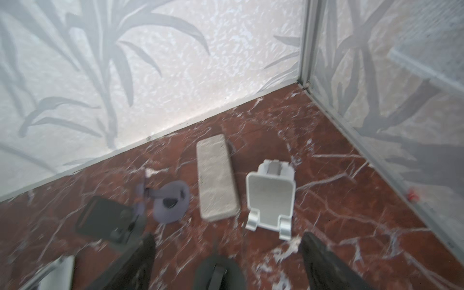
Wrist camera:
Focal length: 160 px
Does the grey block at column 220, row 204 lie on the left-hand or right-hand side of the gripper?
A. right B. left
B
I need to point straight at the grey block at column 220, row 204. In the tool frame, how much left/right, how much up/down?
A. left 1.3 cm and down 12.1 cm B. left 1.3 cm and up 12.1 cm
A
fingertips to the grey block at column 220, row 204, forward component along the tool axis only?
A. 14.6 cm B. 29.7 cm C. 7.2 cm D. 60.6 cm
A
